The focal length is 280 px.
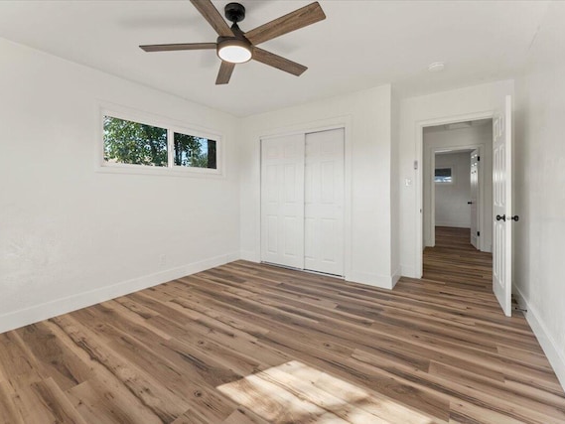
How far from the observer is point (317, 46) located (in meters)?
2.50

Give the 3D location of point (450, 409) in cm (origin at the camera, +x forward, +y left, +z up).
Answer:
(154, -90, -107)

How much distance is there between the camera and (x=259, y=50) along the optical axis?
6.68 ft

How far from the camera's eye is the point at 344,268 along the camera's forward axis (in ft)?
12.6

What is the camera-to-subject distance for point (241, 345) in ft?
7.07

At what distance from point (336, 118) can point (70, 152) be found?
314 cm

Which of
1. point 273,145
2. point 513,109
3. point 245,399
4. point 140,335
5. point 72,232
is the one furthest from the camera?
point 273,145

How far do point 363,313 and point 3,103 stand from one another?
12.4ft

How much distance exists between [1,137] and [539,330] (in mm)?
4662

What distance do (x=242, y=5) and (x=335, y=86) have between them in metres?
1.76

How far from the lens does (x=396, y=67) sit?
9.63 feet

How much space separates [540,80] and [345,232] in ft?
7.66

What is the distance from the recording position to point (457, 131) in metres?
5.63

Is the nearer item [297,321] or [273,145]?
[297,321]

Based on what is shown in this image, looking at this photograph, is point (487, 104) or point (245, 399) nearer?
point (245, 399)

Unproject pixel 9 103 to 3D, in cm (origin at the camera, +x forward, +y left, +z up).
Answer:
(230, 240, 95)

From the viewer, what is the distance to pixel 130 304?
9.45 feet

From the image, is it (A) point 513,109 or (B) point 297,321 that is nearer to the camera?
(B) point 297,321

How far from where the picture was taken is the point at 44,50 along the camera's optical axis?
2.45 meters

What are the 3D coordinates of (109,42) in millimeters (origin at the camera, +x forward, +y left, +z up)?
(2354, 1527, 1496)

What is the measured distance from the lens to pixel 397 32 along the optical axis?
7.61 feet

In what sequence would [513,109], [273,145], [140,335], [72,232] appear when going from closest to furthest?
[140,335]
[72,232]
[513,109]
[273,145]

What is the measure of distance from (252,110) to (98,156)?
232 centimetres
